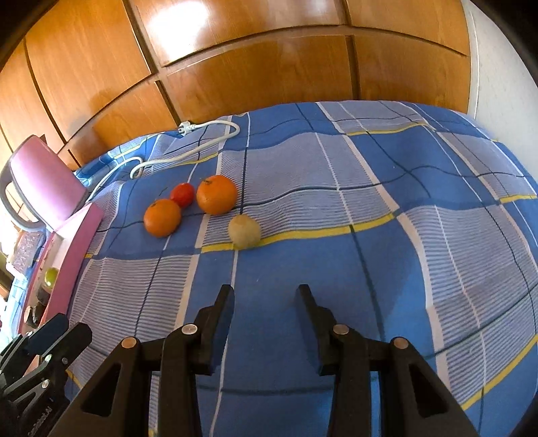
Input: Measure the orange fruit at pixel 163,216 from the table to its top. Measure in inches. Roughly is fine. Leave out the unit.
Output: 1
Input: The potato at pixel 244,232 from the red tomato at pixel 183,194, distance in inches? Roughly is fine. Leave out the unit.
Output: 4
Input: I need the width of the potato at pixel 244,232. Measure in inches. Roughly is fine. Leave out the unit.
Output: 1
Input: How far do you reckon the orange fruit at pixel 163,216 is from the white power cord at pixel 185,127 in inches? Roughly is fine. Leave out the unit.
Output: 11
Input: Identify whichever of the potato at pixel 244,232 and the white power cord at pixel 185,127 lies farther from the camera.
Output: white power cord
